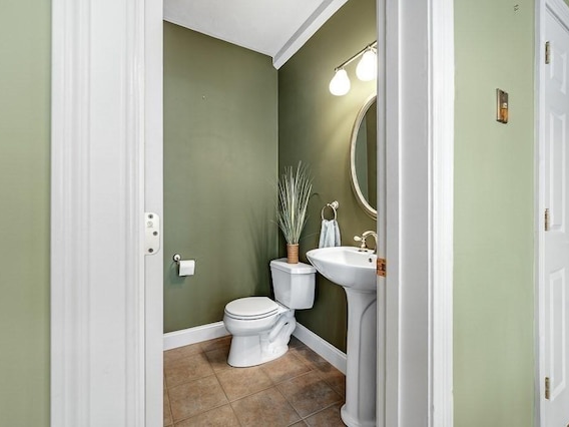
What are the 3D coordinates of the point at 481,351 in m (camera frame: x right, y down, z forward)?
(0.67, 0.47, 0.94)

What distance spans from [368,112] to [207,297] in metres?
1.87

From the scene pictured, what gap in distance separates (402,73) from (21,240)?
95cm

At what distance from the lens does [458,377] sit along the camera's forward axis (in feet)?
2.76

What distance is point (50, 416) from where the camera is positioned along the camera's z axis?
38cm

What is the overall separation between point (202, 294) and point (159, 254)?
1.88 metres

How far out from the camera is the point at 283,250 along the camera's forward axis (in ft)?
8.06

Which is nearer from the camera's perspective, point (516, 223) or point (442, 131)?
point (442, 131)

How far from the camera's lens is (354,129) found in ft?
5.76

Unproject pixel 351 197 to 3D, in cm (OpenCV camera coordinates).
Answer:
(45, -11, 181)

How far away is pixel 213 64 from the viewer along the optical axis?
88.3 inches

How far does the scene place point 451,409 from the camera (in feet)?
2.60

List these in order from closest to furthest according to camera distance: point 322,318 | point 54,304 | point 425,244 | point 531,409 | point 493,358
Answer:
point 54,304 → point 425,244 → point 493,358 → point 531,409 → point 322,318

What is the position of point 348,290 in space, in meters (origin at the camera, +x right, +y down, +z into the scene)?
(0.32, 0.39, 1.37)

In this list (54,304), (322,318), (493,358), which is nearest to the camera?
(54,304)

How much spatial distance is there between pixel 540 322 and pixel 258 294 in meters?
1.85

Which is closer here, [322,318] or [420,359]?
[420,359]

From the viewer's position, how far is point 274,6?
6.20 feet

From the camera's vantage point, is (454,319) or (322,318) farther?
(322,318)

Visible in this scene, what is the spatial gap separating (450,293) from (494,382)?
0.50 meters

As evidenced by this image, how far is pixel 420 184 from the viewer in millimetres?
754

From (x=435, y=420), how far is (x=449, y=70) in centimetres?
98

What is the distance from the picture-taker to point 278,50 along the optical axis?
2410mm
